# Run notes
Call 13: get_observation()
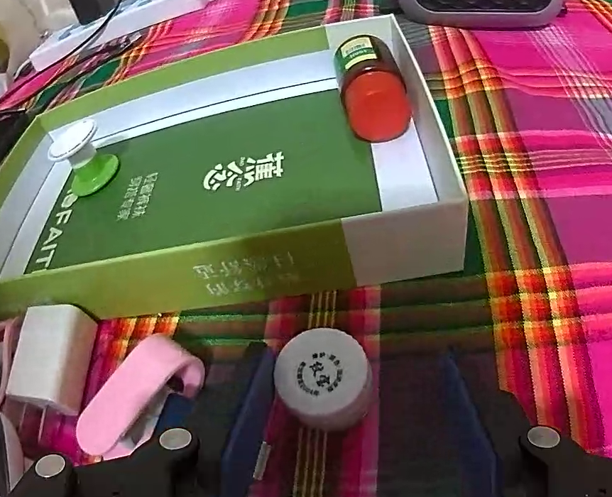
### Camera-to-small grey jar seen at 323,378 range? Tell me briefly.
4.6 inches or so.

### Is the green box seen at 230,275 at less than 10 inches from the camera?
Yep.

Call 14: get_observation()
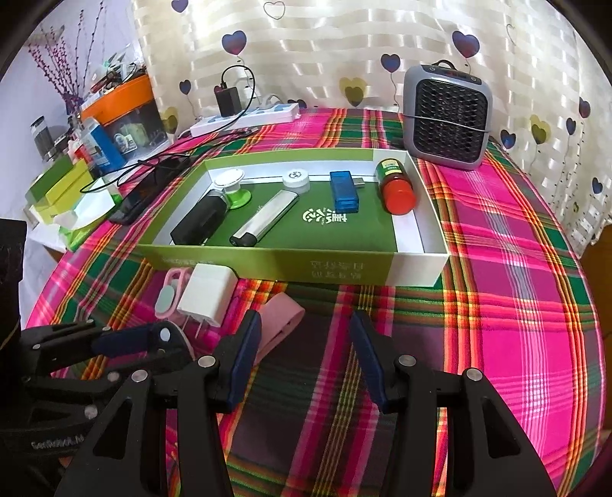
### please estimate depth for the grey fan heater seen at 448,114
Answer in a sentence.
I'd estimate 7.9 inches.

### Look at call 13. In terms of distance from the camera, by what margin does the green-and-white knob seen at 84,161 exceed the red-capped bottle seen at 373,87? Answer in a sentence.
The gap is 1.7 inches.

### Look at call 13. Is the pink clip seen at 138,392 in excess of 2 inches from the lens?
Yep.

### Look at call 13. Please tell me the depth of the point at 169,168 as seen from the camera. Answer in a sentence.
The depth is 8.7 inches.

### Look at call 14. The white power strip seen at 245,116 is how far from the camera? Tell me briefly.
16.6 inches from the camera.

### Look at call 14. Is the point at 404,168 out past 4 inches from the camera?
Yep.

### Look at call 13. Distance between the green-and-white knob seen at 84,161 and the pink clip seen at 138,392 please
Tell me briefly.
Roughly 5.9 inches in a straight line.

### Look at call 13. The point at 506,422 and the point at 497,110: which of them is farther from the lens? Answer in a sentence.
The point at 497,110 is the farther one.

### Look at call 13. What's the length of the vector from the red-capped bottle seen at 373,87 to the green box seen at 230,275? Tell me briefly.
About 3.9 inches apart.

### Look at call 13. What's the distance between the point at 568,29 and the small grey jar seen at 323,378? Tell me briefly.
Roughly 11.4 inches in a straight line.

